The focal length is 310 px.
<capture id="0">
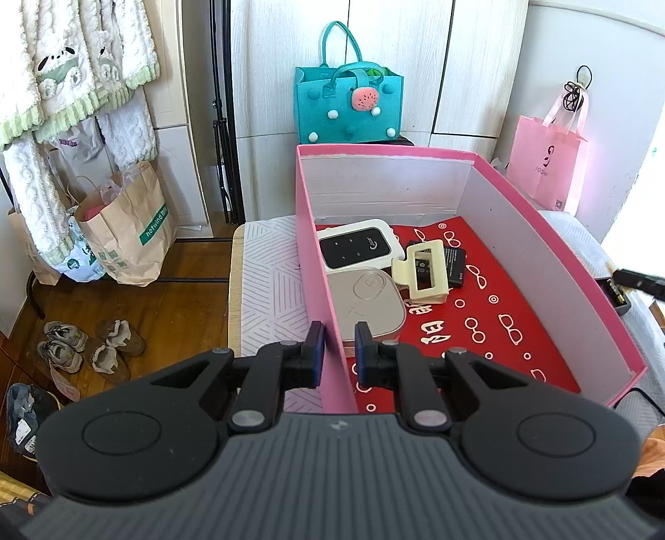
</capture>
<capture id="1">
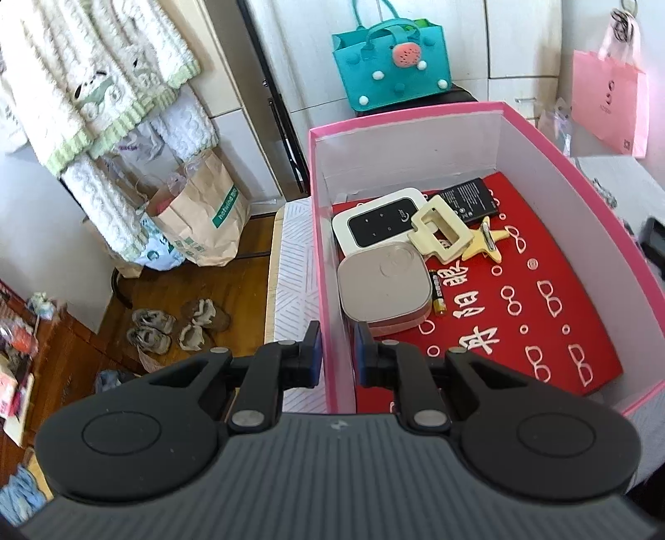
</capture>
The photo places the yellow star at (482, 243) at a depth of 25 centimeters.
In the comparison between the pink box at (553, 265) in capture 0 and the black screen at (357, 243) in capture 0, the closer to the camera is the pink box.
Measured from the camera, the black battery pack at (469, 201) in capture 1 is 29 centimeters away.
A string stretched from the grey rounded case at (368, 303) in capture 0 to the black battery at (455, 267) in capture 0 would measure 11 centimeters.
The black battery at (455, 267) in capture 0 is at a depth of 29 centimeters.
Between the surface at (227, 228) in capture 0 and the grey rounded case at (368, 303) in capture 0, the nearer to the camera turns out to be the grey rounded case at (368, 303) in capture 0.
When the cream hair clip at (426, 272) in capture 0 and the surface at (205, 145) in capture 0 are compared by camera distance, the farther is the surface at (205, 145) in capture 0.
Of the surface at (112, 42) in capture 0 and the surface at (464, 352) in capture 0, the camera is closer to the surface at (464, 352) in capture 0.
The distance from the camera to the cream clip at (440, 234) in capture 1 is 27 centimeters.
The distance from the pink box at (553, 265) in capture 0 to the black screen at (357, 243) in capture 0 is 19 centimeters.
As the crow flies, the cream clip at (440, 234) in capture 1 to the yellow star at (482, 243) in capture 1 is 4 centimeters.
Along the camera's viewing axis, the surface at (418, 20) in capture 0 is 76 centimeters out.
